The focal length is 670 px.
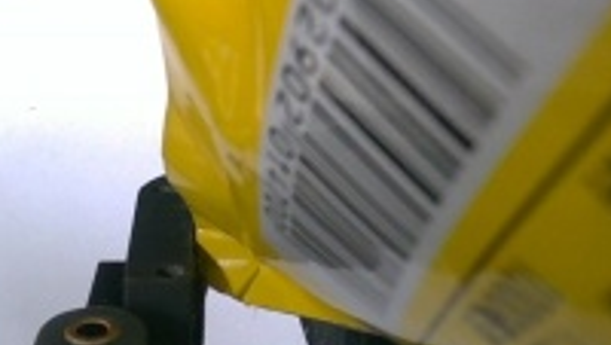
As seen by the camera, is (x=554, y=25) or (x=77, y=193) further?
(x=77, y=193)

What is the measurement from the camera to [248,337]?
223 millimetres

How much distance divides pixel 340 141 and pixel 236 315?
0.17 metres

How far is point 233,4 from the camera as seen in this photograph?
0.251ft

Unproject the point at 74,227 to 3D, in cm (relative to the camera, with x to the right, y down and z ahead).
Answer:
(-9.2, 2.2, 25.5)

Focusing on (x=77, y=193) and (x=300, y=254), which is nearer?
(x=300, y=254)

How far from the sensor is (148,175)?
27.2 cm

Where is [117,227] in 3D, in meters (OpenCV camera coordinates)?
(-0.074, 0.022, 0.255)

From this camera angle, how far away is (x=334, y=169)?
0.07 meters

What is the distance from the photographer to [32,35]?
13.36 inches

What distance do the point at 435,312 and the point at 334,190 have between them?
0.02 metres

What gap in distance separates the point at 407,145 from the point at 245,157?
0.03m

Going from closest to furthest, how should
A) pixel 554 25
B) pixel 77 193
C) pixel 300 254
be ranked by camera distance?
pixel 554 25 → pixel 300 254 → pixel 77 193

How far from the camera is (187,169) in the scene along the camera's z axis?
88mm

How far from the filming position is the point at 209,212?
0.294 ft

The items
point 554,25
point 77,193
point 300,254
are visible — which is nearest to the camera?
point 554,25

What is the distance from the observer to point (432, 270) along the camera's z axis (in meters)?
0.07

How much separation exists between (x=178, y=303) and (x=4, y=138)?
9.70 inches

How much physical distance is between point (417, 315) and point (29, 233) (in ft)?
0.70

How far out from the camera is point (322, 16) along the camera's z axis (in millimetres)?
64

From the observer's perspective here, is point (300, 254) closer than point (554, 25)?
No

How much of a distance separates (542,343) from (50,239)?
0.727ft

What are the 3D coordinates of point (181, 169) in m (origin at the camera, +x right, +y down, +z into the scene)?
(-0.017, 0.000, 0.088)
